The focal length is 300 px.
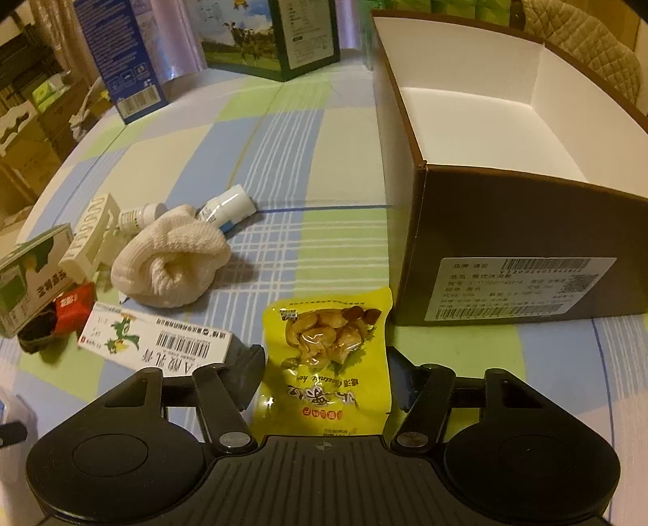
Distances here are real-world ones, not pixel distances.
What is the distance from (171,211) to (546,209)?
23.7 centimetres

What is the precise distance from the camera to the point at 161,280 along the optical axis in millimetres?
172

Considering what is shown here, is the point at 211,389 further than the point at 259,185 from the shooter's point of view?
No

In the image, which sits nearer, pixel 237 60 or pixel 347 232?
pixel 347 232

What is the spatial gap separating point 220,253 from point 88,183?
0.336 m

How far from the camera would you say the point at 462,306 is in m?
0.151

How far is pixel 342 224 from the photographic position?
23.0 centimetres

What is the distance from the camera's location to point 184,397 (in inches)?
3.30

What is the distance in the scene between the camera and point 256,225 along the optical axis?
0.784 feet

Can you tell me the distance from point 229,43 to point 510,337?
0.588 metres

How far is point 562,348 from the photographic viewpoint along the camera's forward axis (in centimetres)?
15.5

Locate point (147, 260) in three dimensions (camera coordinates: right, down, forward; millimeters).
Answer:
(-109, -12, 166)

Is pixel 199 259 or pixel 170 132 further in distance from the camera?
pixel 170 132

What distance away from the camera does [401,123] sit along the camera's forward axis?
102mm

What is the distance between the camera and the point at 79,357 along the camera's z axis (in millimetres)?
188

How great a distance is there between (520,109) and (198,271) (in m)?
0.448

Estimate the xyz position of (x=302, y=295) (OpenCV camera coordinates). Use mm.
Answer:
(-14, 10, 201)

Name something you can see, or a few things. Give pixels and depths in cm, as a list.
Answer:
- yellow snack packet (324, 363): 13.8 cm
- open brown cardboard box (505, 251): 10.8 cm
